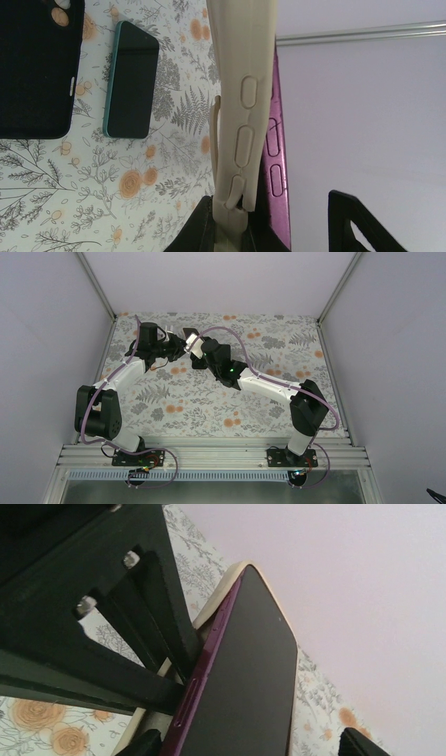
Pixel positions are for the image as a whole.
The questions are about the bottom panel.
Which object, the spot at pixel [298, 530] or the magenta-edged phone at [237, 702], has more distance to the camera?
the spot at pixel [298, 530]
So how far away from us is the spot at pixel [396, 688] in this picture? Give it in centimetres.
44.9 cm
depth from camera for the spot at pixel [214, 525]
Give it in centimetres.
57.9 cm
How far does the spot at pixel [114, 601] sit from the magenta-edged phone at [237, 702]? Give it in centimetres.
6.2 cm
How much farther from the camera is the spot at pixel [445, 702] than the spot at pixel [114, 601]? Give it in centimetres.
29.1 cm
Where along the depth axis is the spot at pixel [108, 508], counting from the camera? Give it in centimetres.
8.5 cm
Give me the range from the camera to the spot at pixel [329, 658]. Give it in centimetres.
51.0 cm
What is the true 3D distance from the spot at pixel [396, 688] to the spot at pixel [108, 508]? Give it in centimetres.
49.3 cm
